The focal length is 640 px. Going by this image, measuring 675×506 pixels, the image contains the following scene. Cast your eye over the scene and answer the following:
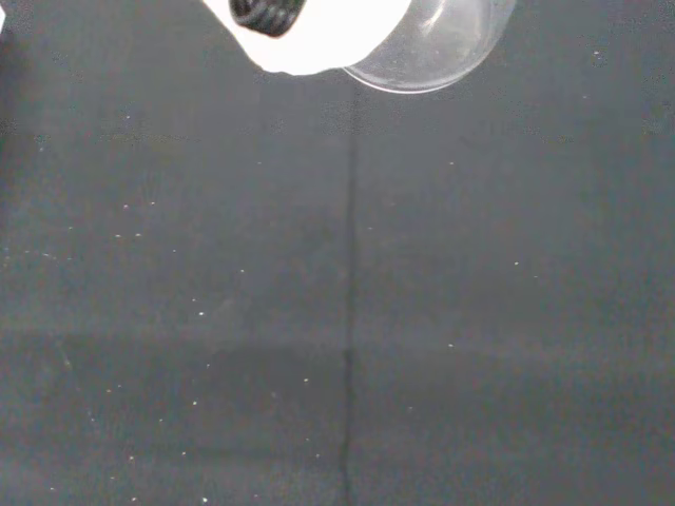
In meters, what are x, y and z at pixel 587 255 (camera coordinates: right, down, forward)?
(0.158, 0.001, 0.415)

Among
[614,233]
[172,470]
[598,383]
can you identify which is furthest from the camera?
[614,233]

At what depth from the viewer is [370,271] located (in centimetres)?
39.9

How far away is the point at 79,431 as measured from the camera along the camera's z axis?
34.7 centimetres

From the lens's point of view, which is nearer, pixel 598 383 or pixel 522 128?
pixel 598 383

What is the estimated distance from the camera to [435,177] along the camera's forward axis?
1.410 ft

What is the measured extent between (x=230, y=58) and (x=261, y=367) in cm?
22.3

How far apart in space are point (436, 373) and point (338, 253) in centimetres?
9.4

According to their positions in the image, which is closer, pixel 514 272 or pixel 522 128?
pixel 514 272

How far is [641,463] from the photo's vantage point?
36.5 cm

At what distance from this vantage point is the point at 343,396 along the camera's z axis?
0.366m

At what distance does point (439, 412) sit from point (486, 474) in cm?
4.1

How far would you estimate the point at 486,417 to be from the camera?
1.208 ft

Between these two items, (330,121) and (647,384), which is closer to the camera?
(647,384)

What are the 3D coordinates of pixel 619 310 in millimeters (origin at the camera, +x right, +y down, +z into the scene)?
(173, 35, 402)

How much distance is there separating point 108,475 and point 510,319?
0.799 feet

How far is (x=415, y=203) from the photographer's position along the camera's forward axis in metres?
0.421

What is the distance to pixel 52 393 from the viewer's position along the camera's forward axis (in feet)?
1.162

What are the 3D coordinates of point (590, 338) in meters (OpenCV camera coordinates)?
(0.151, 0.052, 0.393)

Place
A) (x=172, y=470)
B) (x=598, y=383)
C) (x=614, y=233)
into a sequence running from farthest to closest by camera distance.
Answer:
(x=614, y=233)
(x=598, y=383)
(x=172, y=470)

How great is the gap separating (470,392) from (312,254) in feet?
0.411

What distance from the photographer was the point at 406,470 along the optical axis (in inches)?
13.88

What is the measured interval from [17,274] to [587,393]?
34.0 cm
